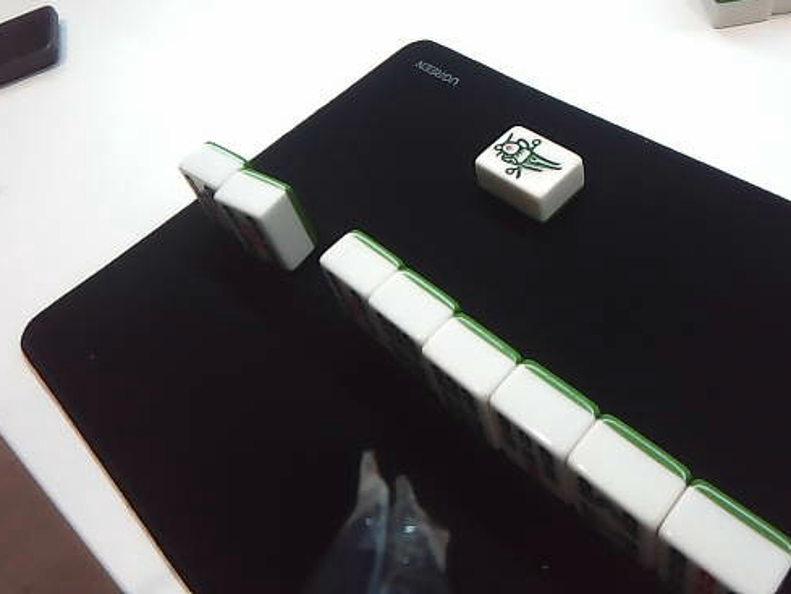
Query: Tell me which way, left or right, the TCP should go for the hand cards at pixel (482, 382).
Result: Right.
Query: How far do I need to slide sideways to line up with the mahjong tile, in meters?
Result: Right: 0.039 meters.
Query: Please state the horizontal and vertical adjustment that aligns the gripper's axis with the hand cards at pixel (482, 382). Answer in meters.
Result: Right: 0.015 meters, down: 0.104 meters.
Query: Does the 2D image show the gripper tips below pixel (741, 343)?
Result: Yes.
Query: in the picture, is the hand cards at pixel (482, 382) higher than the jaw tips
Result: Yes.
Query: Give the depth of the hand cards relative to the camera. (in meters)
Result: About 0.254 meters.
